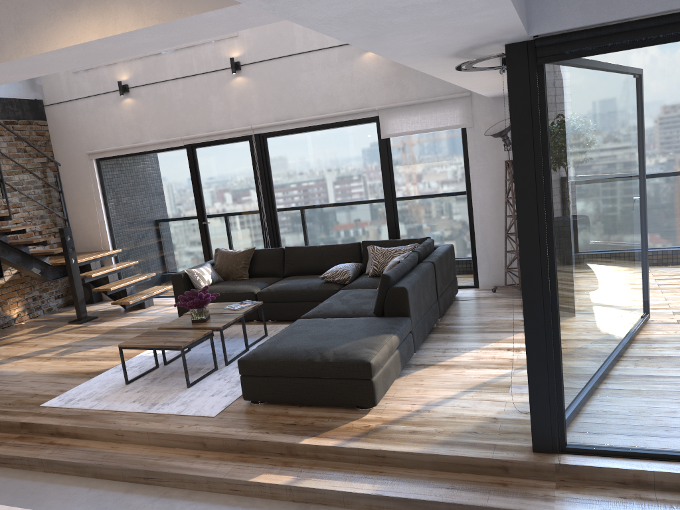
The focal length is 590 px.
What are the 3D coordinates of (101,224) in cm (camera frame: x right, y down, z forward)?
(-340, -57, 842)

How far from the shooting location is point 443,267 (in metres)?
5.85

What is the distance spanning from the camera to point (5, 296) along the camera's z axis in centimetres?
767

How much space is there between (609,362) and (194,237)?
241 inches

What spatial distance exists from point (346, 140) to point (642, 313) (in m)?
4.67

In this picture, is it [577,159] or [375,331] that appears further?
[375,331]

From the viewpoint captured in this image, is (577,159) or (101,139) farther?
(101,139)

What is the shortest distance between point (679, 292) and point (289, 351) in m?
2.38

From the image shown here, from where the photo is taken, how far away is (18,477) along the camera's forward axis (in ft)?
12.9

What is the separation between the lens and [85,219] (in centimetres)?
852

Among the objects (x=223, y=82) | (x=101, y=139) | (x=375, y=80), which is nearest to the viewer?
(x=375, y=80)

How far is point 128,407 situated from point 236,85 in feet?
14.2

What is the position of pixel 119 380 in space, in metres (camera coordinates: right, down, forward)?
(-1.88, 0.99, 5.02)

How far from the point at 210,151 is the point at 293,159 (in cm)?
118

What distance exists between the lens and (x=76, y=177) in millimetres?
8419

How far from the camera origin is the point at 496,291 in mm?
6460

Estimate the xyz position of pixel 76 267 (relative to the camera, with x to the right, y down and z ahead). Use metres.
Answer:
(-3.30, 0.05, 7.39)

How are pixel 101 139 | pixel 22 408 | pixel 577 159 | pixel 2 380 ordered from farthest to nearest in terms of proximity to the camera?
pixel 101 139
pixel 2 380
pixel 22 408
pixel 577 159

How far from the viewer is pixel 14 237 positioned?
7839mm

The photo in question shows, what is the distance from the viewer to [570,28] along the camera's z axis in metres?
2.51

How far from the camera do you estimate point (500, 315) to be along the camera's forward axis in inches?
219

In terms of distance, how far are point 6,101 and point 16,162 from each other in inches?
62.5
